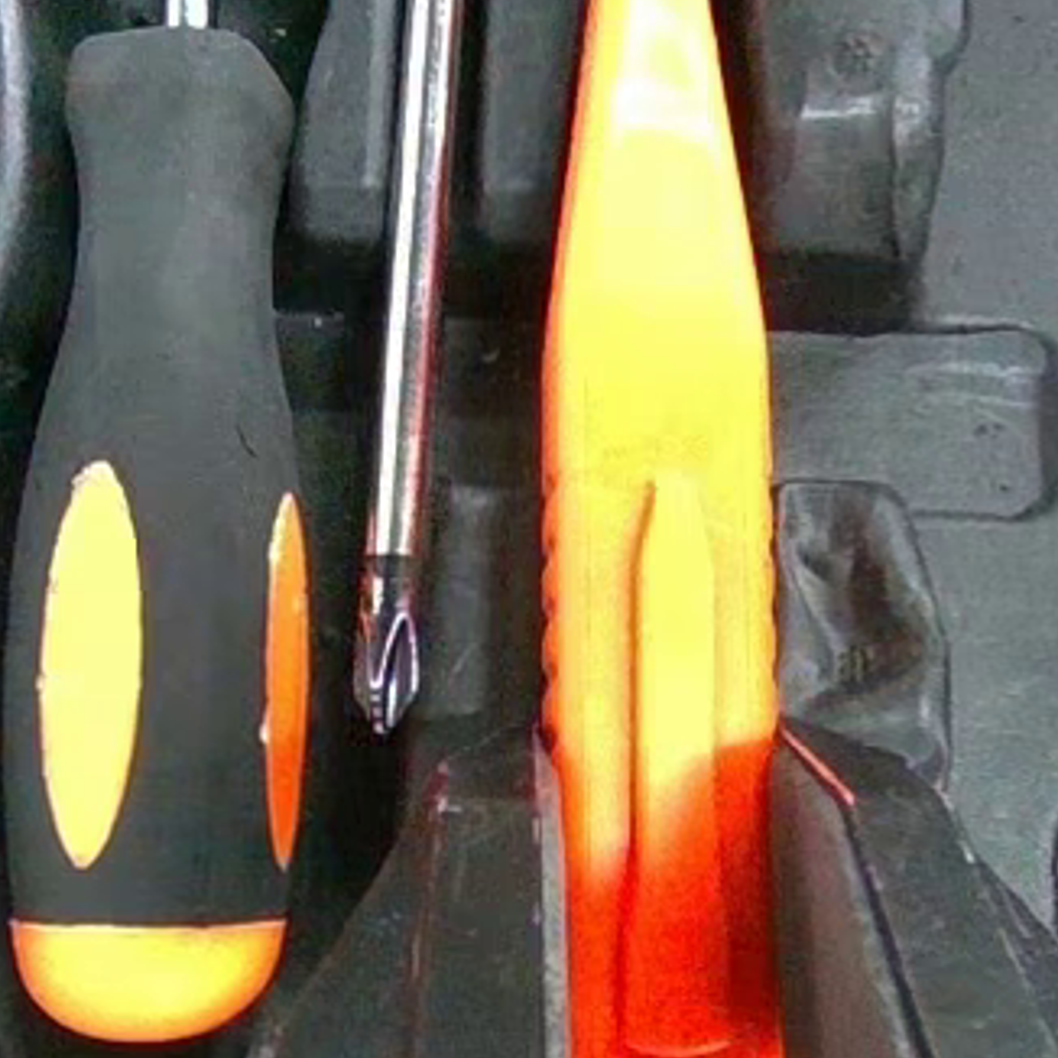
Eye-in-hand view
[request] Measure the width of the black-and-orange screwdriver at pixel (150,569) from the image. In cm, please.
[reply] 2.1
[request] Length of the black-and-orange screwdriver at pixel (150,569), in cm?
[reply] 7.9
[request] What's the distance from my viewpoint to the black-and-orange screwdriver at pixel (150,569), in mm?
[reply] 96
